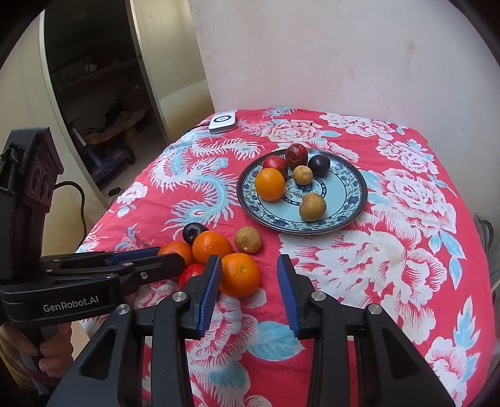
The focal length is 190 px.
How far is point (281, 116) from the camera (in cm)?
39.8
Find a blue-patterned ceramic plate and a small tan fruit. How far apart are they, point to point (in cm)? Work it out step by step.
Blue-patterned ceramic plate: pixel (342, 188), depth ~ 20.4 cm
Small tan fruit: pixel (247, 238), depth ~ 16.0 cm
Difference in the image plane ~ 12.0 cm
Depth difference = 20.4 - 16.0 = 4.4 cm
Straight-line distance = sqrt(difference in the image plane**2 + depth difference**2) = sqrt(12.0**2 + 4.4**2) = 12.8 cm
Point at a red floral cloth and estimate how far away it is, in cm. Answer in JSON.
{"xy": [412, 255], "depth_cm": 13.1}
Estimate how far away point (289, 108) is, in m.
0.41
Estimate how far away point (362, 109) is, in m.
0.35
